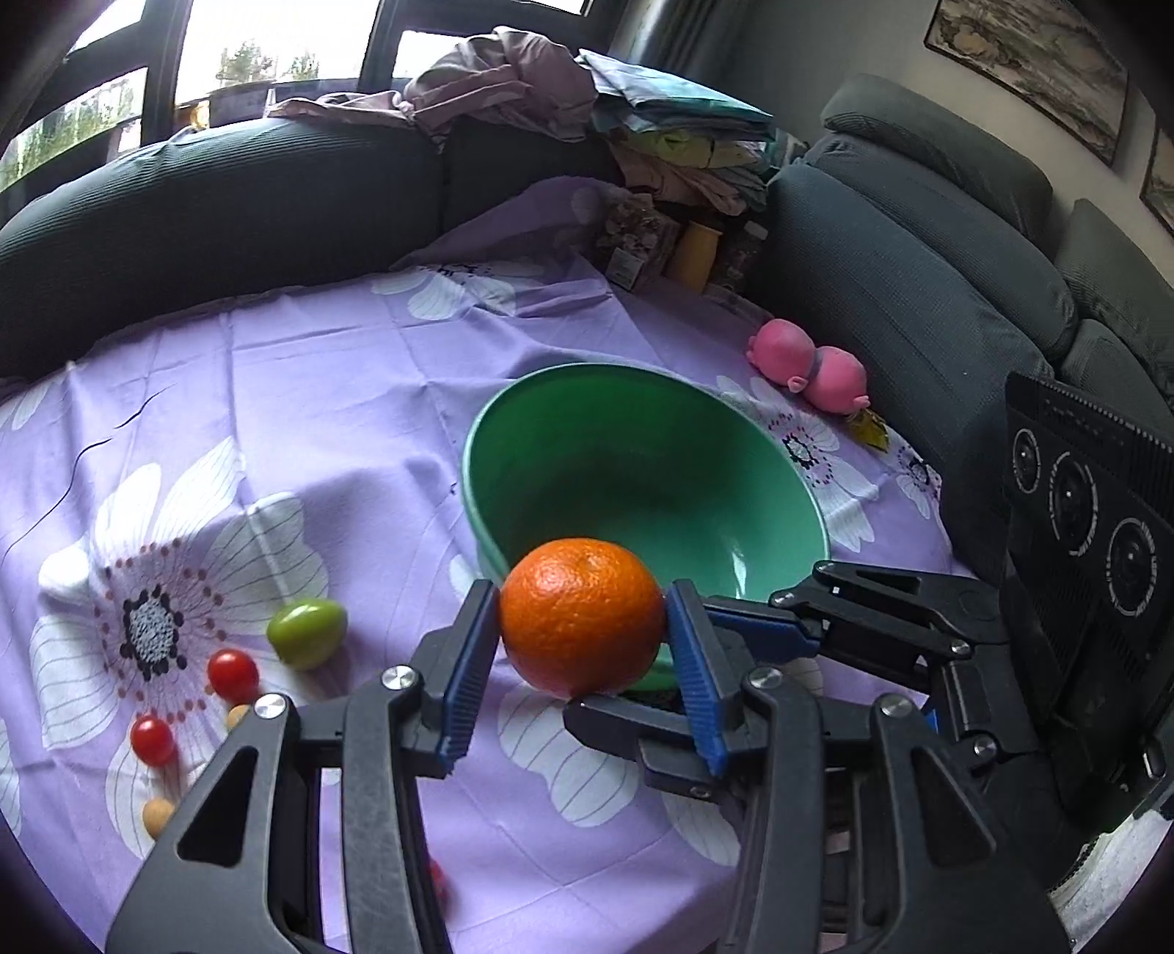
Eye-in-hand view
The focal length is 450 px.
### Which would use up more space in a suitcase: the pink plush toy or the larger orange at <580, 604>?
The pink plush toy

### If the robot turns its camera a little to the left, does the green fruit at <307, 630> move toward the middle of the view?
Yes

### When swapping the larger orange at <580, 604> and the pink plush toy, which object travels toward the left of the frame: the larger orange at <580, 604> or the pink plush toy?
The pink plush toy

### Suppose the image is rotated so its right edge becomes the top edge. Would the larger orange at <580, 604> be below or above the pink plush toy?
Below

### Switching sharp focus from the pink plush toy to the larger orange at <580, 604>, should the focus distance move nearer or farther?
Nearer

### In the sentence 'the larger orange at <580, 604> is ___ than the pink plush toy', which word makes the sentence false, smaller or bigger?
Bigger

